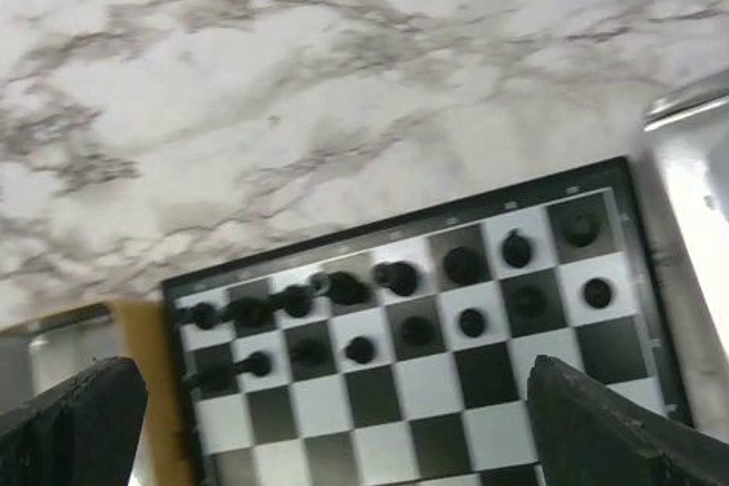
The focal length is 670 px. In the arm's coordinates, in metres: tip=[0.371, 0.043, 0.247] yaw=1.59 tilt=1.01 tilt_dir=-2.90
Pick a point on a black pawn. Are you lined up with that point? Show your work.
Black pawn: at (473, 323)
Going straight down, the gripper lands at: (487, 357)
Gap right in the image ≈ -0.006 m
Gap up in the image ≈ 0.018 m
Image right, in the arm's axes = (cos(yaw), sin(yaw)) = (cos(1.59), sin(1.59)) = (-0.019, 1.000)
Image up, in the arm's axes = (-sin(yaw), cos(yaw)) = (-1.000, -0.019)
Move = gap right × image right + gap up × image up = -0.006 × (-0.019, 1.000) + 0.018 × (-1.000, -0.019) = (-0.018, -0.006) m
Goal = tip + move = (0.371, 0.043) + (-0.018, -0.006) = (0.353, 0.037) m
Distance to move = √((-0.018)² + (-0.006)²) = 0.019 m
Lined up (within 0.02 m)? 0.019 < 0.02, so yes
